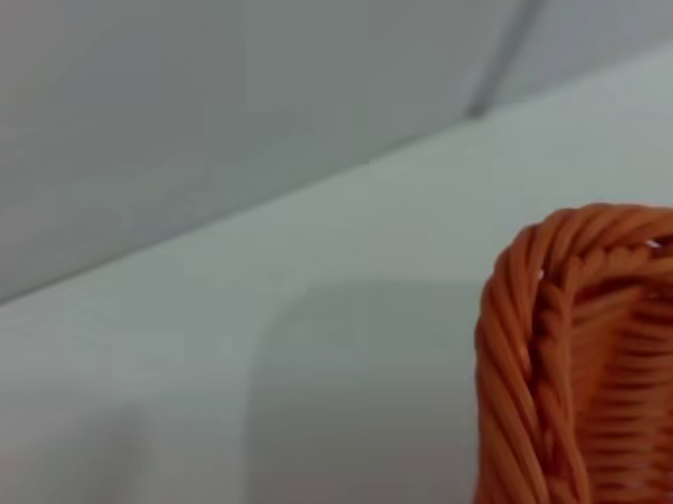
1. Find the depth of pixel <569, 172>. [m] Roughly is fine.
0.35 meters
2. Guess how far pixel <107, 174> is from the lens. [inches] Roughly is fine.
11 inches
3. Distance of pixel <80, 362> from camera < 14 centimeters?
no
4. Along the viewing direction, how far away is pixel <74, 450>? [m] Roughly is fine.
0.28 meters
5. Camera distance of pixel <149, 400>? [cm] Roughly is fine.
29 centimeters
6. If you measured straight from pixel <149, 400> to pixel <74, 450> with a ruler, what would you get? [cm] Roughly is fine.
2 centimeters
